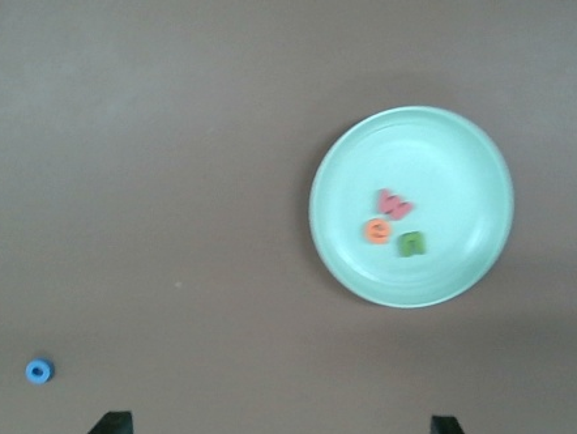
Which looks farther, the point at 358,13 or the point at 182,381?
the point at 182,381

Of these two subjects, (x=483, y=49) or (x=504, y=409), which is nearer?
(x=483, y=49)

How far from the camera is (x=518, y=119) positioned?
501 millimetres

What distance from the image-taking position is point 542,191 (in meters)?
0.509

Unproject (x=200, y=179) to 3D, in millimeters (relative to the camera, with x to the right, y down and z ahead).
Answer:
(-87, -37, 515)

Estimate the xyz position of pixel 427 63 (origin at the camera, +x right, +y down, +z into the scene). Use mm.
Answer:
(137, -151, 497)

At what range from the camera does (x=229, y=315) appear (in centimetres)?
53.2

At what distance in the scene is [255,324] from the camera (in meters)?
0.532

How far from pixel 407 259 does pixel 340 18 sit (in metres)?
0.246

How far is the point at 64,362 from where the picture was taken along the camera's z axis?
0.541m

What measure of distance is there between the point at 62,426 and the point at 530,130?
58.7 cm

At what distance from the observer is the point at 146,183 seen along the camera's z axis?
0.517 m

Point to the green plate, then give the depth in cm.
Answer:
[460,162], 50.0 cm

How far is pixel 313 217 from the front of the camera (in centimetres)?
49.2

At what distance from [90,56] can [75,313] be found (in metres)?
0.258

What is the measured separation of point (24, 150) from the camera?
515 millimetres

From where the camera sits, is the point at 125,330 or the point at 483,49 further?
the point at 125,330

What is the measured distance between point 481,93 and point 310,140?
6.98 inches
